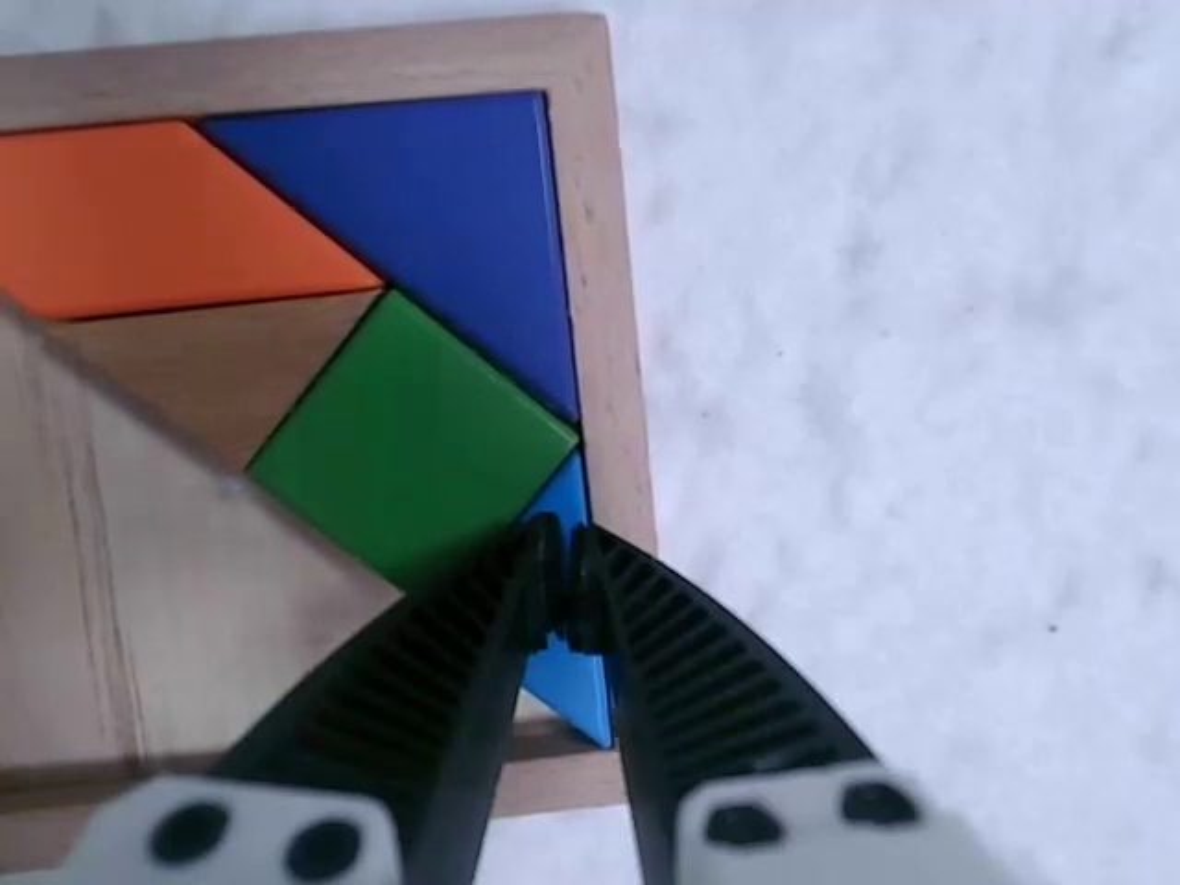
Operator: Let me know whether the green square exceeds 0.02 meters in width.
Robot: Yes
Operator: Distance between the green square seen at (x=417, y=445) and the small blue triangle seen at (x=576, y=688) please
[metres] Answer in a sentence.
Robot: The green square and the small blue triangle seen at (x=576, y=688) sit about 0.048 meters from each other.
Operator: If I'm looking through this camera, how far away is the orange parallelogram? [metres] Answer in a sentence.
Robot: From the lens, the orange parallelogram is about 0.123 meters away.
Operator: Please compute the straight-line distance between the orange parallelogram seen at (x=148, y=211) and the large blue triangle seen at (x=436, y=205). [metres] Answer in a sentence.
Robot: The orange parallelogram and the large blue triangle seen at (x=436, y=205) are 0.042 meters apart.
